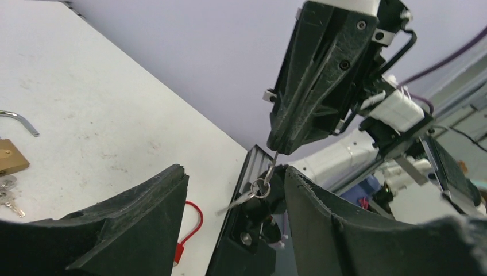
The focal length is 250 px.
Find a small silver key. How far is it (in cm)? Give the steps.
Position in the image: (247, 195)
Opposite edges: (216, 214), (254, 191)
Span in the image = sqrt((254 - 216)^2 + (214 - 191)^2) = 44 px
Actual span ≈ 10.4 cm
Depth = focal length * actual span / span in the image = 250 * 10.4 / 44 = 59.1 cm
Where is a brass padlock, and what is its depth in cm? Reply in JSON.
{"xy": [14, 163], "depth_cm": 34.3}
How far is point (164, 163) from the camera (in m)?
0.544
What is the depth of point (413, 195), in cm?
259.8
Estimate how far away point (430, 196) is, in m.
2.467
